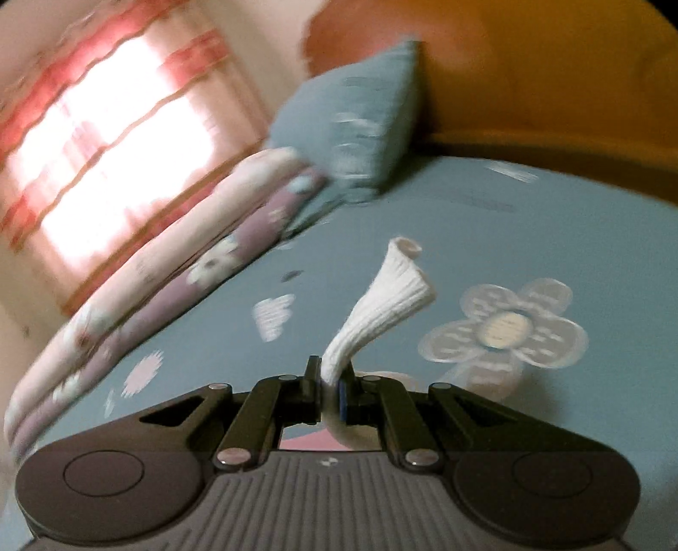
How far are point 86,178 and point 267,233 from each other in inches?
75.82

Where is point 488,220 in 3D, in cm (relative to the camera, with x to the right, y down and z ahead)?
(21.2, -8.0, 41.3)

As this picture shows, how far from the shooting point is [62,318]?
1.861 meters

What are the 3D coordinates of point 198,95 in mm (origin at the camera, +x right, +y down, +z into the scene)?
(-955, -1260, 1799)

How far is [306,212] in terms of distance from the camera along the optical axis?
78.9 centimetres

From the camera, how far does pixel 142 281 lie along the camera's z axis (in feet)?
2.418

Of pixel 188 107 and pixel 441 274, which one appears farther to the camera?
pixel 188 107

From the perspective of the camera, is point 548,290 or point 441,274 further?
point 441,274

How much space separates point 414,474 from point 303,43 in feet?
5.118

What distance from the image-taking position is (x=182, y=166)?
1933mm

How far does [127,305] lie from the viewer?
0.740 meters

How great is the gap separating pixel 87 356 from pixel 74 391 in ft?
0.482

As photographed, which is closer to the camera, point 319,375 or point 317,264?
point 319,375

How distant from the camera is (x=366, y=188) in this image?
26.64 inches

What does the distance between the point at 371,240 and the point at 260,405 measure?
483 mm

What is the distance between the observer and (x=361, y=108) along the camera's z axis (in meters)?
0.623

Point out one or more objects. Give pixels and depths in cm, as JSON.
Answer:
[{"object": "pillow", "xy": [353, 125], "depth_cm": 63.7}]

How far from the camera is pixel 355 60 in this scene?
2.754ft
